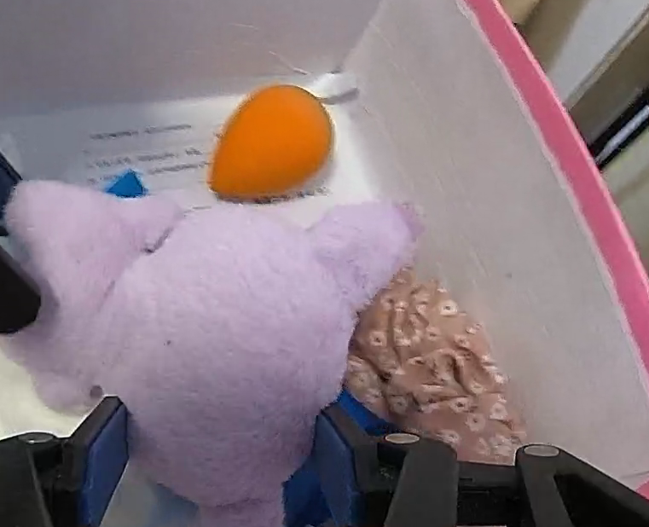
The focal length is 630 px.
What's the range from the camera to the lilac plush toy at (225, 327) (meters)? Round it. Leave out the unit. 0.14
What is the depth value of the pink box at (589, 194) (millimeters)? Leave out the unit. 178
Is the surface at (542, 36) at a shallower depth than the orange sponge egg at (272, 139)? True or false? false
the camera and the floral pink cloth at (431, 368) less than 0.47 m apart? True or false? true
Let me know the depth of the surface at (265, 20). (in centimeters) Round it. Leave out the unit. 23
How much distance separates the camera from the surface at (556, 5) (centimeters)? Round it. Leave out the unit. 108
